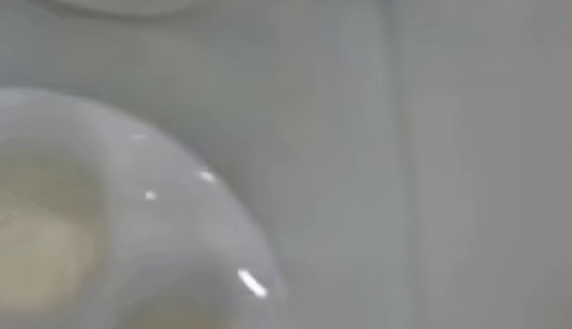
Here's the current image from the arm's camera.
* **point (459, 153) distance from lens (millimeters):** 532
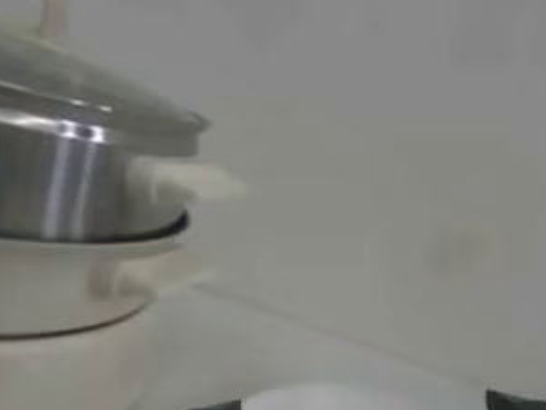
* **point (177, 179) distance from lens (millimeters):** 348
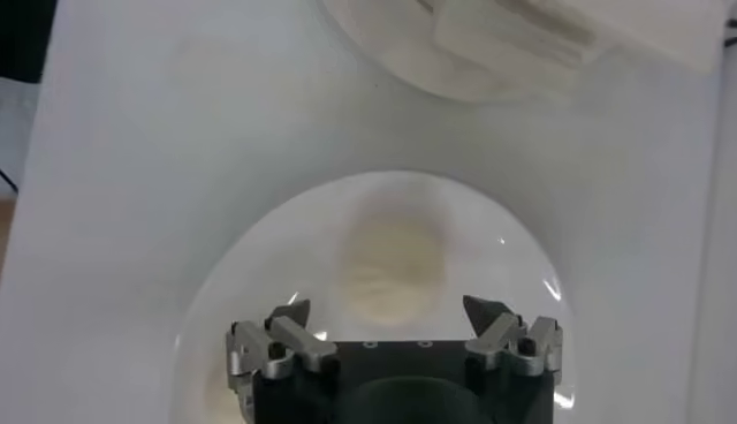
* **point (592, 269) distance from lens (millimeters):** 347
